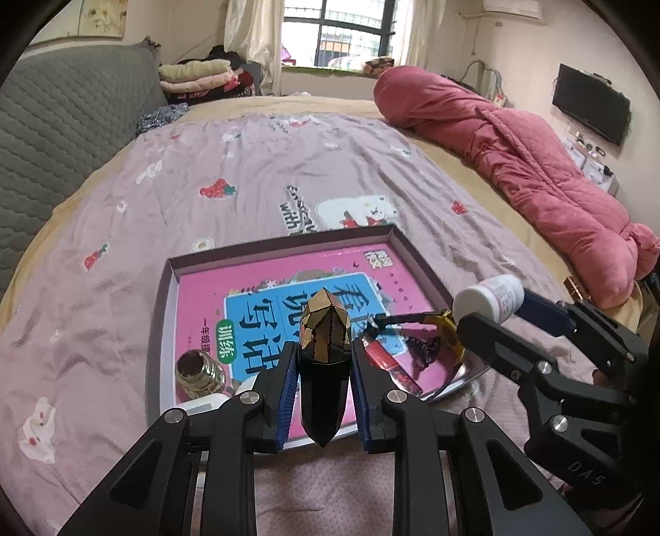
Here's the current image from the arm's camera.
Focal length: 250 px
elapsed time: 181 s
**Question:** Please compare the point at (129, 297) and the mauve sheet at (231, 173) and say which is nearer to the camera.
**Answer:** The point at (129, 297)

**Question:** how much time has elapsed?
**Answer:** 181 s

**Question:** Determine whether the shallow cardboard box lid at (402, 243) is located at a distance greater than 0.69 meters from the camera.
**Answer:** No

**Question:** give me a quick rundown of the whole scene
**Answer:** A gripper is working over a bed with a lavender patterned sheet, where a shallow box holds a mix of small items on a pink and blue printed surface. A pink quilt is bunched up on the right and folded fabrics are stacked at the back left. There's a window behind the bed and a TV on the right wall.

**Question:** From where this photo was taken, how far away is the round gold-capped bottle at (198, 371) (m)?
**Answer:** About 0.175 meters

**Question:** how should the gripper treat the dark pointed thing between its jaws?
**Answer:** grip gently, faceted sides may slip

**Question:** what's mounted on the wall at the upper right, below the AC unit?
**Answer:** It's a black flat-screen TV.

